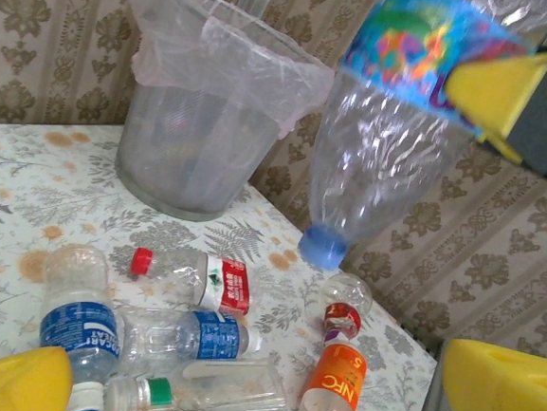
Does the blue-labelled bottle near column 78, row 316 lie on the left-hand or right-hand side of the gripper? Tell me briefly.
Left.
gripper has to go right for the red cap near column 143, row 256?
no
I need the approach-axis distance from the fingertips to the blue-labelled bottle near column 78, row 316. Answer in a sentence.
That'd be 17.8 cm.
How far in the gripper's pointing direction does the red cap near column 143, row 256 lie beyond the fingertips? Tell me briefly.
The red cap near column 143, row 256: 30.5 cm.
